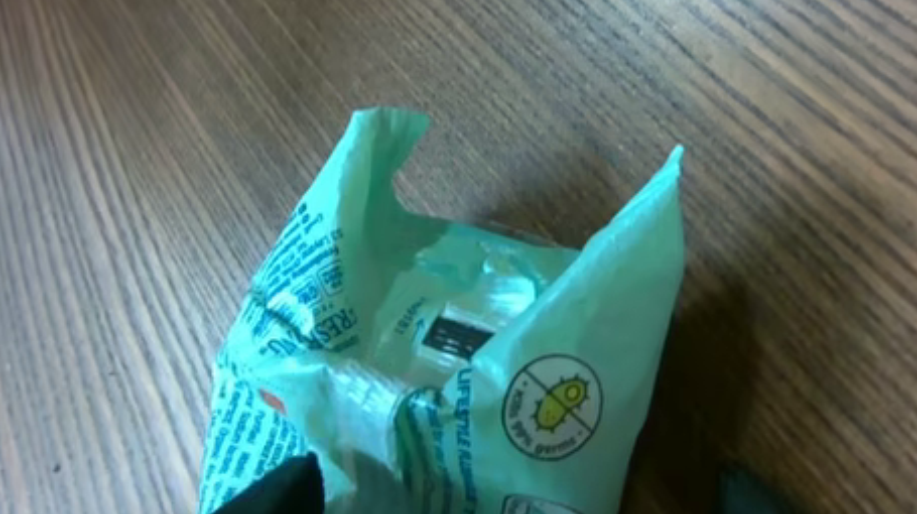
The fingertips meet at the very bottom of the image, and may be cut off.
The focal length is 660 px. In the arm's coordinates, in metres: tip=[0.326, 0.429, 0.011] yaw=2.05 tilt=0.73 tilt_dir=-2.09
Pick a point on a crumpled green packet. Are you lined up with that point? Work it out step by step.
Crumpled green packet: at (432, 422)
Going straight down, the gripper lands at: (514, 490)
Gap right in the picture ≈ 0.000 m
Gap up in the picture ≈ 0.011 m
Picture right, in the arm's axes = (cos(yaw), sin(yaw)) = (cos(2.05), sin(2.05)) = (-0.461, 0.887)
Picture up, in the arm's axes = (-sin(yaw), cos(yaw)) = (-0.887, -0.461)
Move = gap right × picture right + gap up × picture up = 0.000 × (-0.461, 0.887) + 0.011 × (-0.887, -0.461) = (-0.010, -0.005) m
Target = tip + move = (0.326, 0.429) + (-0.010, -0.005) = (0.316, 0.424) m
Length of the move = √((-0.010)² + (-0.005)²) = 0.011 m
Lined up (within 0.02 m)? 0.011 < 0.02, so yes
